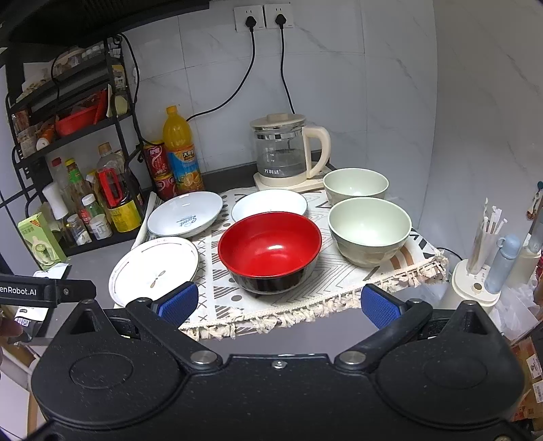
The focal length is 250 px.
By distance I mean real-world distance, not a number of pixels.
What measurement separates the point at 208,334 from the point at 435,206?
3.786ft

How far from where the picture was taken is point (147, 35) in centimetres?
49.6

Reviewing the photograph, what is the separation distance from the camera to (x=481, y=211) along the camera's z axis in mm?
789

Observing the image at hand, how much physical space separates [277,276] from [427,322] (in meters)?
0.270

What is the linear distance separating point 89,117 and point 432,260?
2.730 feet

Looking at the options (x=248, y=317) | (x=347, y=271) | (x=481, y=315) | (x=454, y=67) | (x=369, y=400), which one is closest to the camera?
(x=369, y=400)

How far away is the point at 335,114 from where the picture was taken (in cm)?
79.5

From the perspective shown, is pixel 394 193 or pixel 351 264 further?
pixel 394 193

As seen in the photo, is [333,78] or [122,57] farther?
[333,78]

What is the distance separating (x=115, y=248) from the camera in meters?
0.573

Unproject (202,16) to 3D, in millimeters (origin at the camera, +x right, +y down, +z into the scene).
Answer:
(-217, -589, 515)

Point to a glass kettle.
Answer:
(288, 153)

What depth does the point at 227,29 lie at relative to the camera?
557mm

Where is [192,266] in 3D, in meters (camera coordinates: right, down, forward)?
(-0.165, 0.082, 0.461)

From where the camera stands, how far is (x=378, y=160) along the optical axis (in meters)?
0.942

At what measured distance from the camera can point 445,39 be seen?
653 millimetres

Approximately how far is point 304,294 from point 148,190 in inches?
22.46

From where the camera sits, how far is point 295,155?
63.8 cm

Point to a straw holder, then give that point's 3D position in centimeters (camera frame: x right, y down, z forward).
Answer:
(482, 258), at (66.3, 11.3, 62.4)
